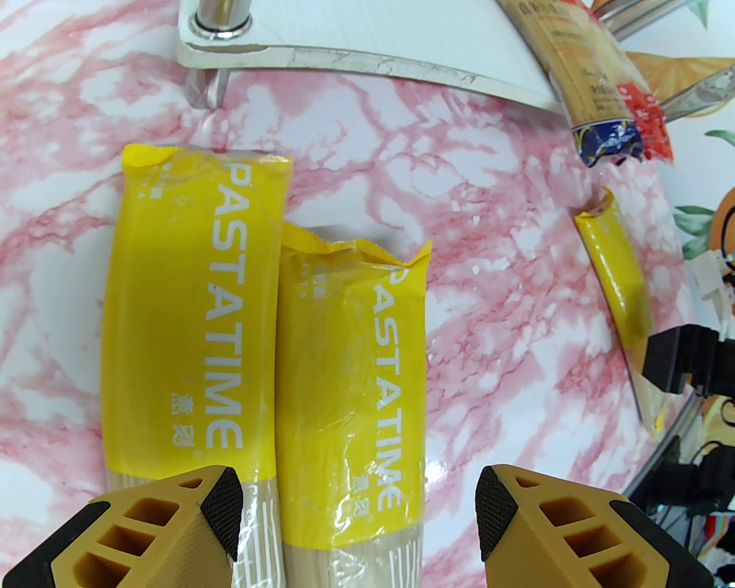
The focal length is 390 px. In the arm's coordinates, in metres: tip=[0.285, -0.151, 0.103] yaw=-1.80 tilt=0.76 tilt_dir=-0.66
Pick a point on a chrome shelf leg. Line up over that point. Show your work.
Chrome shelf leg: pixel (206, 85)
Where the gripper would land: (272, 434)
Error right in the image ≈ -0.047 m
Error up in the image ≈ 0.172 m
Image right, in the arm's axes = (cos(yaw), sin(yaw)) = (cos(-1.80), sin(-1.80)) = (-0.227, -0.974)
Image up, in the arm's axes = (-sin(yaw), cos(yaw)) = (0.974, -0.227)
Move = error right * image right + error up * image up = -0.047 * (-0.227, -0.974) + 0.172 * (0.974, -0.227) = (0.178, 0.007) m
Goal = tip + move = (0.285, -0.151) + (0.178, 0.007) = (0.463, -0.144) m
Distance to move = sqrt(0.178^2 + 0.007^2) = 0.178 m
Already lined up (within 0.02 m)? 0.178 >= 0.02, so no
